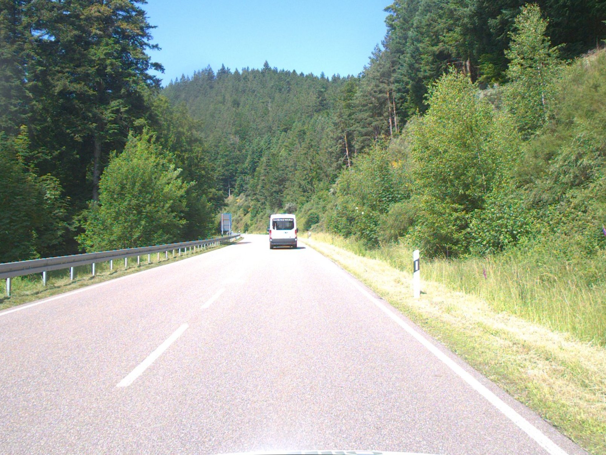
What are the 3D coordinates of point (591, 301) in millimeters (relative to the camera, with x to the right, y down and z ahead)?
(5024, 1227, 10690)

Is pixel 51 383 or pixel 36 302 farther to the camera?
pixel 36 302

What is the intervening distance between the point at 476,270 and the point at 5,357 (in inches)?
519

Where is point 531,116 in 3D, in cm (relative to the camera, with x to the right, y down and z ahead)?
(816, -376, 2180)

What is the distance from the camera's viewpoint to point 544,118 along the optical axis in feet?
74.5

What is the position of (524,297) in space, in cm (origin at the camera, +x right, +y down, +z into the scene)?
(419, 125, 1158)

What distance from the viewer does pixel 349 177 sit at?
38571mm

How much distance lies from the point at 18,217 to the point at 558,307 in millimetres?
18780

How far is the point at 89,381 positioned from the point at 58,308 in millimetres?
6305

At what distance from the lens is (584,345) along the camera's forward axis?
27.9 feet

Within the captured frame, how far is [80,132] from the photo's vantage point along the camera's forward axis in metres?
45.9

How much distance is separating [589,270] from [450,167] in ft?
27.6

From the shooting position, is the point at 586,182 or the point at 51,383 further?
the point at 586,182

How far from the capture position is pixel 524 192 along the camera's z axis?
18.4 metres

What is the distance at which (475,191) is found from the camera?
764 inches

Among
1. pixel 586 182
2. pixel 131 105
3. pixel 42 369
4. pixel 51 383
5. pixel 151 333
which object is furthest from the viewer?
pixel 131 105

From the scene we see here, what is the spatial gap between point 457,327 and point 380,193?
1025 inches

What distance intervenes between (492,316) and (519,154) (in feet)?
38.6

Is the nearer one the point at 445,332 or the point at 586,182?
the point at 445,332

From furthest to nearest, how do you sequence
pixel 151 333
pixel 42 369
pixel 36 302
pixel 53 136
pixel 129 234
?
pixel 53 136, pixel 129 234, pixel 36 302, pixel 151 333, pixel 42 369

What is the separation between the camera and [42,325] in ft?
31.8

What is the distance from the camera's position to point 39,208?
2147cm

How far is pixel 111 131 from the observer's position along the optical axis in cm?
4764
